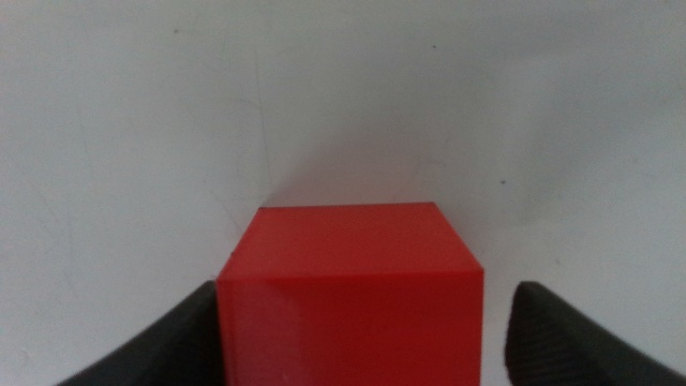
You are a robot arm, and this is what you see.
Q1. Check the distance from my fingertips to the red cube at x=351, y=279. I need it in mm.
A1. 37

